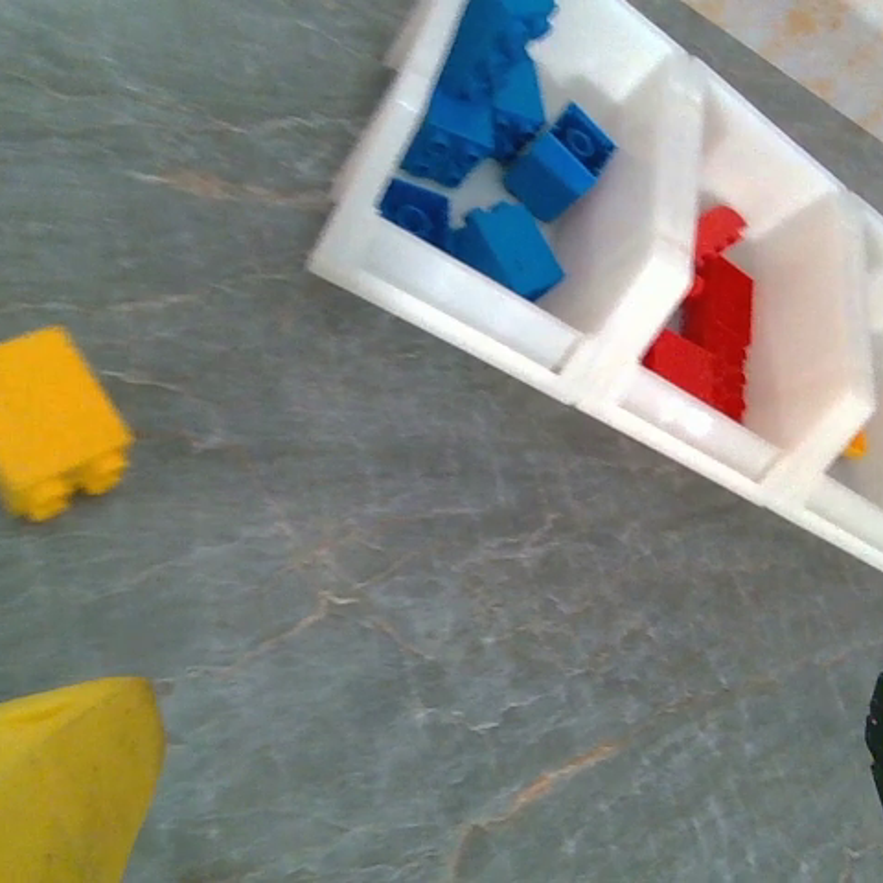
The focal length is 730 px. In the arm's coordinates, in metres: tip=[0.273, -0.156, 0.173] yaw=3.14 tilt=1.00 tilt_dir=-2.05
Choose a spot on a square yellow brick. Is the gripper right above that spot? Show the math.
Square yellow brick: at (45, 433)
Going straight down, the gripper lands at: (207, 730)
Error right in the picture ≈ -0.059 m
Error up in the picture ≈ 0.073 m
Picture right, in the arm's axes = (cos(yaw), sin(yaw)) = (cos(3.14), sin(3.14)) = (-1.000, 0.002)
Picture up, in the arm's axes = (-sin(yaw), cos(yaw)) = (-0.002, -1.000)
Move = error right × picture right + error up × picture up = -0.059 × (-1.000, 0.002) + 0.073 × (-0.002, -1.000) = (0.059, -0.073) m
New position = tip + move = (0.273, -0.156) + (0.059, -0.073) = (0.332, -0.229) m
Distance to move = √(0.059² + (-0.073)²) = 0.094 m
Lined up (within 0.02 m)? 0.094 ≥ 0.02, so no
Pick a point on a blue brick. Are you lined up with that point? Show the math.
Blue brick: at (499, 240)
Going straight down, the gripper lands at: (207, 730)
Error right in the picture ≈ 0.081 m
Error up in the picture ≈ 0.190 m
Picture right, in the arm's axes = (cos(yaw), sin(yaw)) = (cos(3.14), sin(3.14)) = (-1.000, 0.002)
Picture up, in the arm's axes = (-sin(yaw), cos(yaw)) = (-0.002, -1.000)
Move = error right × picture right + error up × picture up = 0.081 × (-1.000, 0.002) + 0.190 × (-0.002, -1.000) = (-0.081, -0.190) m
New position = tip + move = (0.273, -0.156) + (-0.081, -0.190) = (0.192, -0.346) m
Distance to move = √((-0.081)² + (-0.190)²) = 0.207 m
Lined up (within 0.02 m)? 0.207 ≥ 0.02, so no
